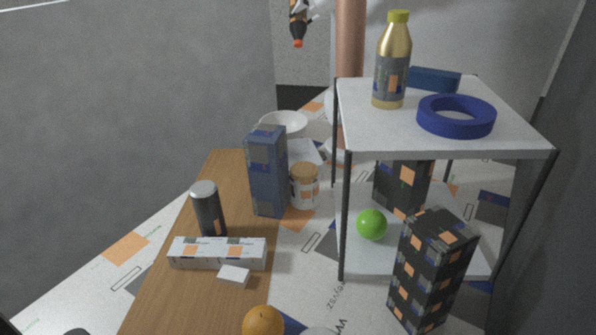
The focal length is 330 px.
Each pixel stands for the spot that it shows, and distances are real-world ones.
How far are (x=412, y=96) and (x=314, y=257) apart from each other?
355 millimetres

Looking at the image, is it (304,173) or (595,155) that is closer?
(595,155)

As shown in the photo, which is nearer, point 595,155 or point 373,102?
point 595,155

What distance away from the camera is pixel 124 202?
1054 mm

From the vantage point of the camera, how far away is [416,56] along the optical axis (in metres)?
1.130

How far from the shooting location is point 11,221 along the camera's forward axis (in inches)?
31.60

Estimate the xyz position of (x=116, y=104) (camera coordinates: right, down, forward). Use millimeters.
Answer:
(-513, -177, 938)

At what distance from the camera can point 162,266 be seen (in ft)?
2.136

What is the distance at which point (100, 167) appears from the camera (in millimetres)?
954

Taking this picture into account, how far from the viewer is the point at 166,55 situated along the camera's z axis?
102.8 centimetres

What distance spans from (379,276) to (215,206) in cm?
33.3

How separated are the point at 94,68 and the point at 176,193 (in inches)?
20.29

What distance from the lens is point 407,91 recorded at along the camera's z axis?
1.982ft

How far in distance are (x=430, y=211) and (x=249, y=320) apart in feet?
1.008

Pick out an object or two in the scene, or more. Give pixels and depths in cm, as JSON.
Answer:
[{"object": "block", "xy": [433, 80], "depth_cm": 58.7}, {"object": "box", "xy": [268, 169], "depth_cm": 66.8}, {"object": "bottle", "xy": [298, 24], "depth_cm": 103.2}]

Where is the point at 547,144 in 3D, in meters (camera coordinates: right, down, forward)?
(0.335, -0.031, 0.446)

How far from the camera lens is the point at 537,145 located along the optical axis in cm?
44.4

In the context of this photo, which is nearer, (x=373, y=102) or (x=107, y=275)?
(x=373, y=102)
